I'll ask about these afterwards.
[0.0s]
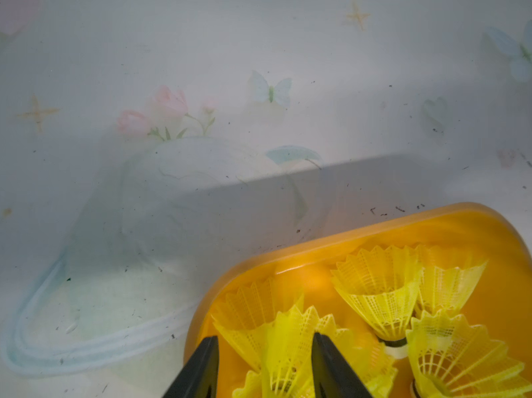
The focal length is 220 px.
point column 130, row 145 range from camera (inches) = 7.5
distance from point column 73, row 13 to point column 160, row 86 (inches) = 3.8
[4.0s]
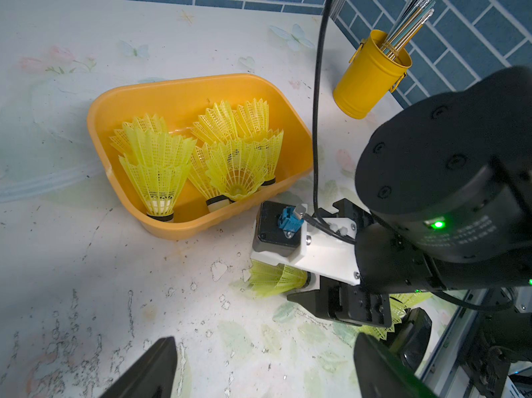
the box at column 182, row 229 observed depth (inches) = 7.9
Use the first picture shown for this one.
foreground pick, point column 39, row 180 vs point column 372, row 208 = point column 39, row 180
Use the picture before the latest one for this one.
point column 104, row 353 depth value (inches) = 6.0
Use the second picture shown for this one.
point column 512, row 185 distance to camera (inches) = 3.0
